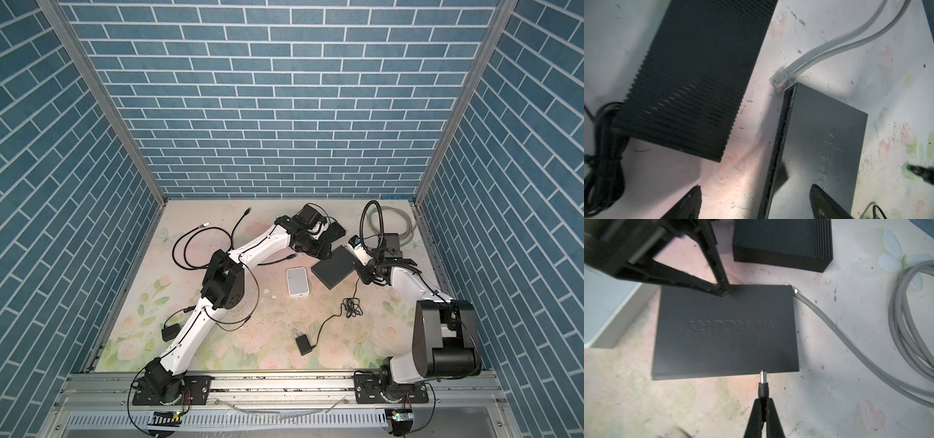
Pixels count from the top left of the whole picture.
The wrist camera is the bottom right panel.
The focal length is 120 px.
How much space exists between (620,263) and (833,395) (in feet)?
0.76

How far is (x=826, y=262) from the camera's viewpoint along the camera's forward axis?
18.2 centimetres

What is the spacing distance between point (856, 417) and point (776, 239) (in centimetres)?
25.2

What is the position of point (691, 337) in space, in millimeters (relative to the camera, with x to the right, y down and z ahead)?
(-75, 10, 141)

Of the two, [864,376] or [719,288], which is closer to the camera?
[719,288]

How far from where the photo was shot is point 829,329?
0.18m

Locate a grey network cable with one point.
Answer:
(849, 342)

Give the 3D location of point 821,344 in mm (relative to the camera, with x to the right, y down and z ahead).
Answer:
(90, 23, 177)

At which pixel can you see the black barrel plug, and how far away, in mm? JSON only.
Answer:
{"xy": [763, 387], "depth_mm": 93}

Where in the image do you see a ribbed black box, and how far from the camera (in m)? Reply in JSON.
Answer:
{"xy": [783, 243], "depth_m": 0.177}

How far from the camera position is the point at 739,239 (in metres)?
0.17

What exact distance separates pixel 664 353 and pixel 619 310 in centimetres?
7.5

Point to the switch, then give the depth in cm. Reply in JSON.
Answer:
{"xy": [725, 333], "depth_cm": 14.5}

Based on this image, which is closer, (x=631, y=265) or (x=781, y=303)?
(x=631, y=265)

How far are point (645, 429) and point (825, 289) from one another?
0.29 metres

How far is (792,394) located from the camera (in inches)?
6.29

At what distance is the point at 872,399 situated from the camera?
0.17 m

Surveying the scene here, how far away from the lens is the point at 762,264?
19.8cm

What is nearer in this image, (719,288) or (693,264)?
(719,288)

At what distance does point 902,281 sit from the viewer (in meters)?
0.19

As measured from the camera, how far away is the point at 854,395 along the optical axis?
16.5cm
